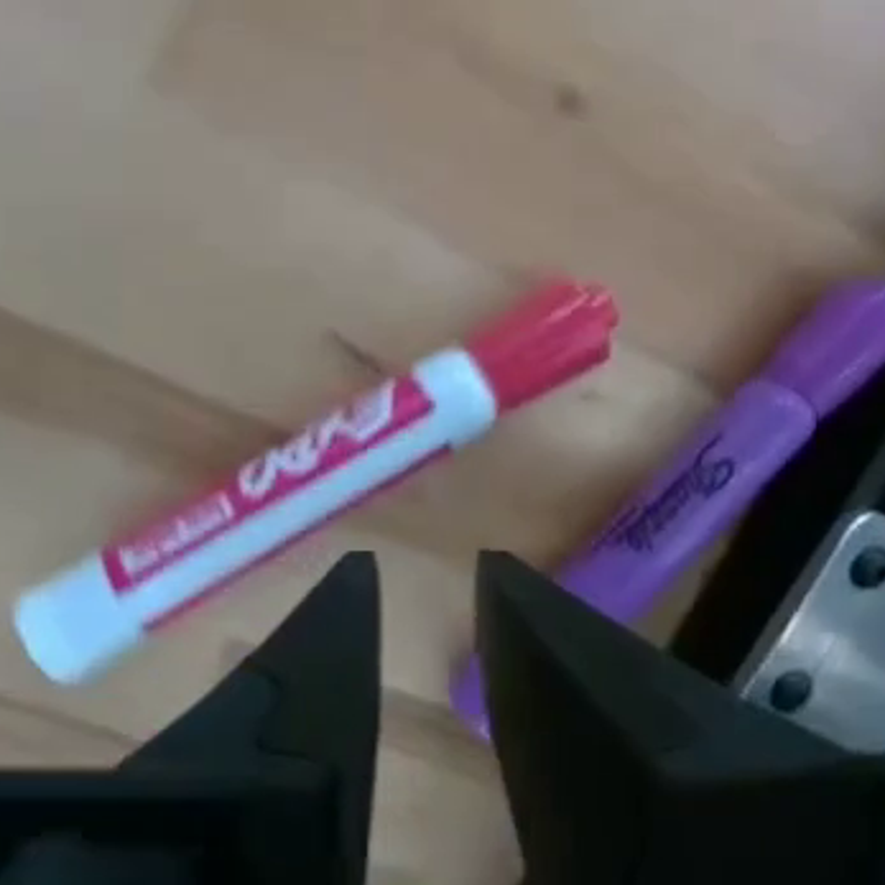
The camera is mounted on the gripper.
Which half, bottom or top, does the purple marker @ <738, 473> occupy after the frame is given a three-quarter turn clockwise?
top
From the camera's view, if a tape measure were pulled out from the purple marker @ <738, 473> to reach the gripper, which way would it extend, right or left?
left
